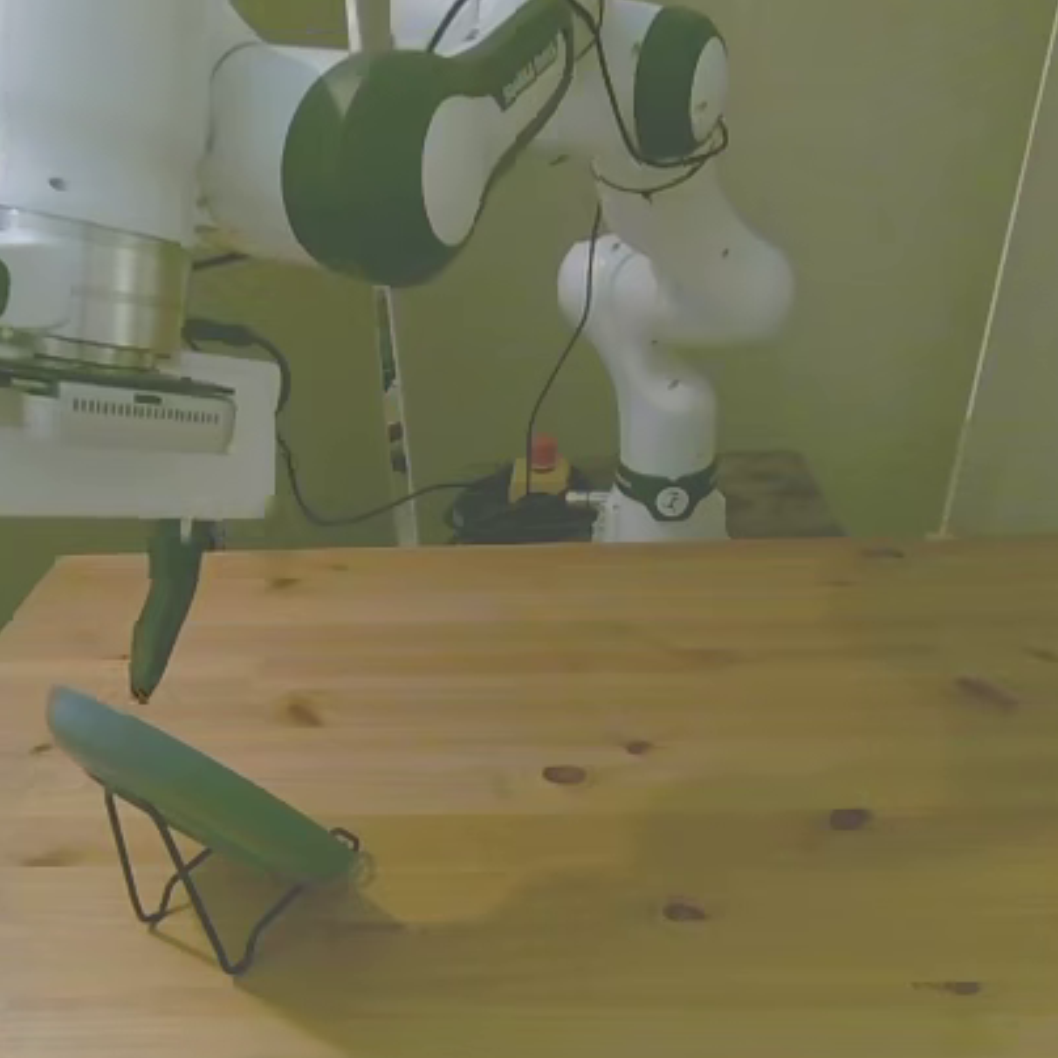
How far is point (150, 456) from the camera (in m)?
0.474
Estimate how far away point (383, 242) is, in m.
0.444
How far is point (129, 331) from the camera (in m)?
0.424
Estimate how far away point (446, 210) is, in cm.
44.8
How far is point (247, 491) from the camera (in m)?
0.515
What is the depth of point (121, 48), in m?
0.389
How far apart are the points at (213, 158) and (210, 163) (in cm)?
0.3
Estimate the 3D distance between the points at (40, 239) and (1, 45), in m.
0.071
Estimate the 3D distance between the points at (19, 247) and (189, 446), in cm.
11.6
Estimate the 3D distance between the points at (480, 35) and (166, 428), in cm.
24.6
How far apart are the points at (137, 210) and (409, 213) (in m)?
0.111
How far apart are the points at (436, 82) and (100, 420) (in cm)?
20.7
